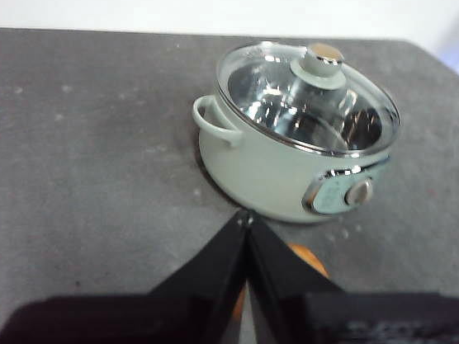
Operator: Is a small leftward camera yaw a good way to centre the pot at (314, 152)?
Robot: no
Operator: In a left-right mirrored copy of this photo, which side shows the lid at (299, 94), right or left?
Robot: left
